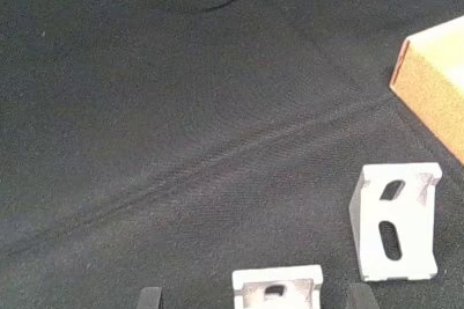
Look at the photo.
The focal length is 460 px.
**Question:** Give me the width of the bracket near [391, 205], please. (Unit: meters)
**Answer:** 0.038 metres.

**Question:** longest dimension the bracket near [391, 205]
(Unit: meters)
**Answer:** 0.054 metres.

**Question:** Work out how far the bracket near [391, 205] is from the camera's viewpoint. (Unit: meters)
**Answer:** 0.229 metres.

